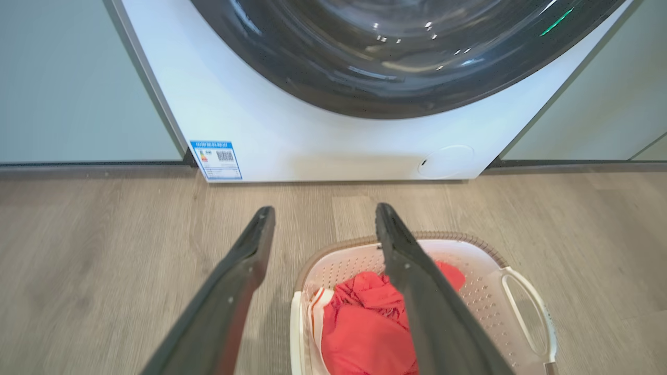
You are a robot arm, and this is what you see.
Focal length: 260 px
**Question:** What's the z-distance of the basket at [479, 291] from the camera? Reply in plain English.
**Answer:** I'd say 37.5 centimeters.

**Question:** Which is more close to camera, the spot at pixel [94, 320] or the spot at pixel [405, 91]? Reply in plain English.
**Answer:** Pretty sure it's the spot at pixel [405, 91].

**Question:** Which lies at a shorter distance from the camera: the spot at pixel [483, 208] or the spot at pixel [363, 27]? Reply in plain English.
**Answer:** Closer: the spot at pixel [363, 27]

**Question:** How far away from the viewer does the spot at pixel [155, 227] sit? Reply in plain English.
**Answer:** It's roughly 48.9 centimeters from the lens.

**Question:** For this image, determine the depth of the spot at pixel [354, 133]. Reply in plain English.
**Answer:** 43.5 centimeters or so.

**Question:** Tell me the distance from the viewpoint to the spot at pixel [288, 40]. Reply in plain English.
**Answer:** It's roughly 28.4 centimeters from the lens.

